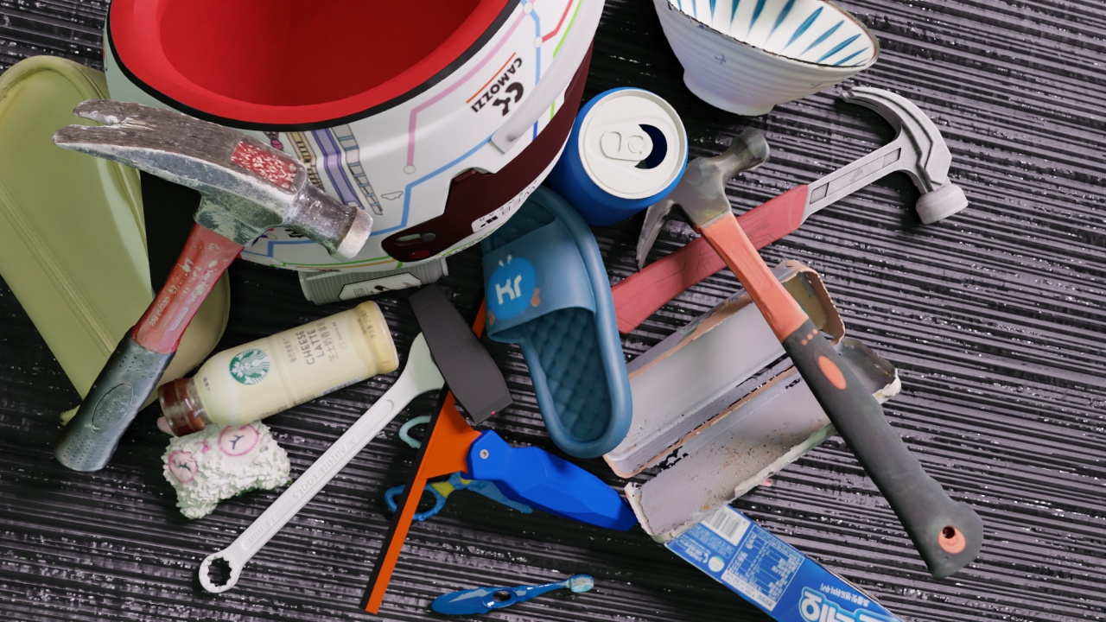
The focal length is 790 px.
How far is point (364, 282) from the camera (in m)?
0.58
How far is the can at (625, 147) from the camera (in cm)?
56.6
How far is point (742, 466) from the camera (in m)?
0.64
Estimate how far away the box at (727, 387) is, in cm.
59.5
